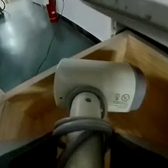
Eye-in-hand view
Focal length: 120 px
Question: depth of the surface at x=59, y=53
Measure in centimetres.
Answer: The camera is 139.6 centimetres from the surface at x=59, y=53.

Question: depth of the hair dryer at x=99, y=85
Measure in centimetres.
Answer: The camera is 12.4 centimetres from the hair dryer at x=99, y=85.

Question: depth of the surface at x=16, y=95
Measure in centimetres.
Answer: The camera is 19.3 centimetres from the surface at x=16, y=95.

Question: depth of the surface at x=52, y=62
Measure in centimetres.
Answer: The camera is 131.9 centimetres from the surface at x=52, y=62.

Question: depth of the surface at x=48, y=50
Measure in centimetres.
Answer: The camera is 145.1 centimetres from the surface at x=48, y=50.

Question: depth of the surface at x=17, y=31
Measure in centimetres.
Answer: The camera is 190.8 centimetres from the surface at x=17, y=31.

